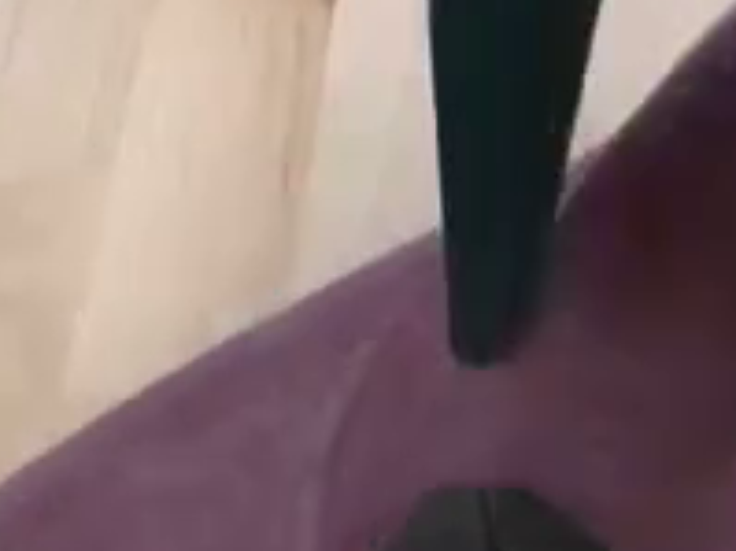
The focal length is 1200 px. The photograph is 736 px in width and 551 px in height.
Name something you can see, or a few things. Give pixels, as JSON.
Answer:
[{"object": "crown", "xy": [630, 493]}]

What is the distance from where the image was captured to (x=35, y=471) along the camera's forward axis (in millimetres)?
223

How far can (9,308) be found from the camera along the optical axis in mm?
254

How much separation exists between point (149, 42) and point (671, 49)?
0.120 meters

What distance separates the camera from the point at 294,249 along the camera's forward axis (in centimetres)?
24.5

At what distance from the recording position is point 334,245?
0.243 meters

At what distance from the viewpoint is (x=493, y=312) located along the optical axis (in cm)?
11.3

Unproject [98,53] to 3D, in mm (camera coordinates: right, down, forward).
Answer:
(-64, -52, 288)

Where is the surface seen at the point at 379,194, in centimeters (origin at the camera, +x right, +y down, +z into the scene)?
(0.2, -1.6, 24.8)

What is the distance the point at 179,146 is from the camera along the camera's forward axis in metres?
0.267

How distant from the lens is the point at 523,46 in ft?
0.333

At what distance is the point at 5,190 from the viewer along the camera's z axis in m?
0.272

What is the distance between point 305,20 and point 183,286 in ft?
0.237
